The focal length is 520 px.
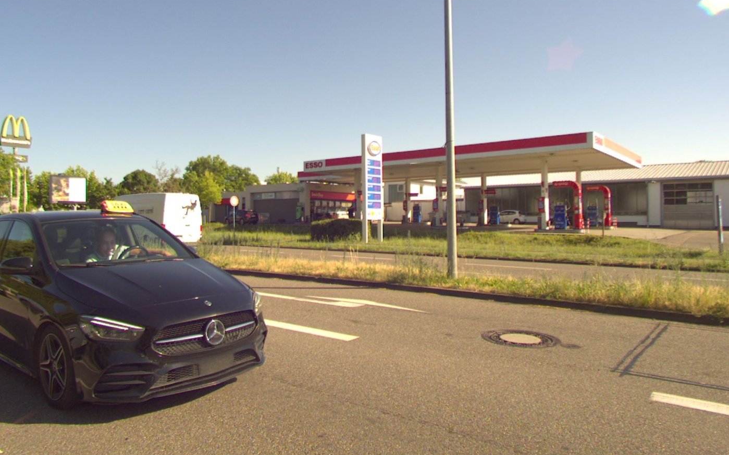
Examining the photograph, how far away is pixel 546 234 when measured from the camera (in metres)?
31.5

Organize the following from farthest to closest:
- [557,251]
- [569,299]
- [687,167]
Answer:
[687,167], [557,251], [569,299]

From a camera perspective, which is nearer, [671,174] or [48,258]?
[48,258]

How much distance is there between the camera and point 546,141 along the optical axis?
1325 inches

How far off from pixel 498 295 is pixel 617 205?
4958cm

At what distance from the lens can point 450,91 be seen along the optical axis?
9925mm

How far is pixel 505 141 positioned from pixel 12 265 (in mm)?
33779

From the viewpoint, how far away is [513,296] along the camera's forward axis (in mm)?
8730

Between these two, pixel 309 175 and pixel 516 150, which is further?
pixel 309 175

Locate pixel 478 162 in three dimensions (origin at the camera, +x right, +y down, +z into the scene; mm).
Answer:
(8376, -4769, 39792)

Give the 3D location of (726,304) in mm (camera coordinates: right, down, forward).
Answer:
(4753, 980, 7493)

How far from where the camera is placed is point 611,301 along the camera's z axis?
26.6 ft

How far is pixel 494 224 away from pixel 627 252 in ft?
82.5

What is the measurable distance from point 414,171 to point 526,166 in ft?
29.3

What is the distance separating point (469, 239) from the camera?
107ft

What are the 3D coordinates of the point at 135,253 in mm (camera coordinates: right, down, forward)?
(-2631, 295, 5747)

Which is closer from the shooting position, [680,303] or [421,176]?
[680,303]

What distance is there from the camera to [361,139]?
102 ft

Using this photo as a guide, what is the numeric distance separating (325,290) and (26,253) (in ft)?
19.3

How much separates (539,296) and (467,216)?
171 ft

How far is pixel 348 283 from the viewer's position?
10494 millimetres

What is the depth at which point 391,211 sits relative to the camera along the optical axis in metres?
67.9

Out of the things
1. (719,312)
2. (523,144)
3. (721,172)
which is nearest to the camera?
(719,312)
